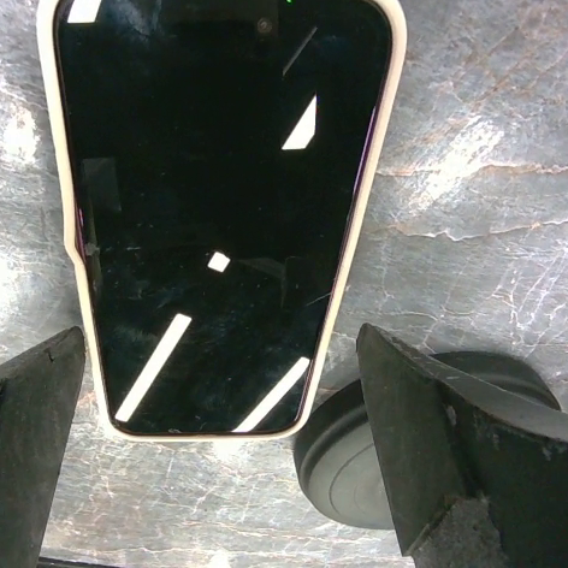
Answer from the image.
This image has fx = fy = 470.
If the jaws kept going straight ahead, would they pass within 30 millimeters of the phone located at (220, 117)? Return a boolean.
false
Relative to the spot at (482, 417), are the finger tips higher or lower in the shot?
higher
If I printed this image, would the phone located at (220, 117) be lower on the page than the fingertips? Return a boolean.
false
